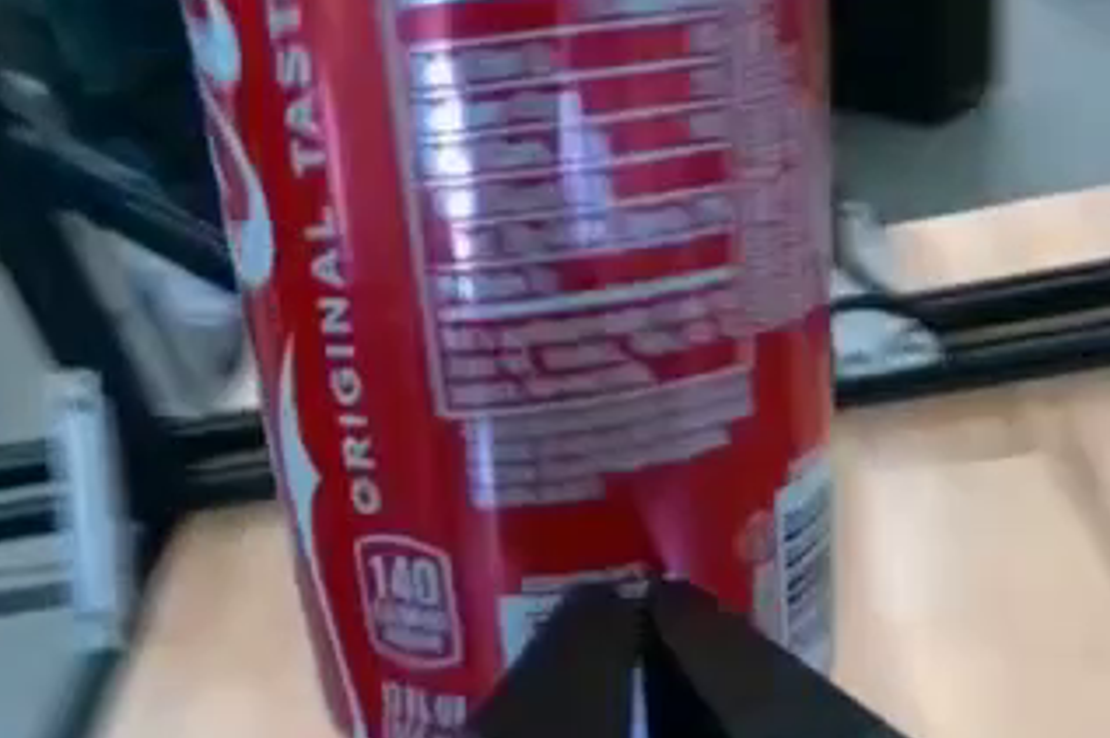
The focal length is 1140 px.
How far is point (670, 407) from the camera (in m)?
0.112
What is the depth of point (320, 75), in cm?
10.4
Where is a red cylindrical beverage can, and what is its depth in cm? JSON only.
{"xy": [509, 19], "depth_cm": 9.9}
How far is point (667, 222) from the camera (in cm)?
10.7
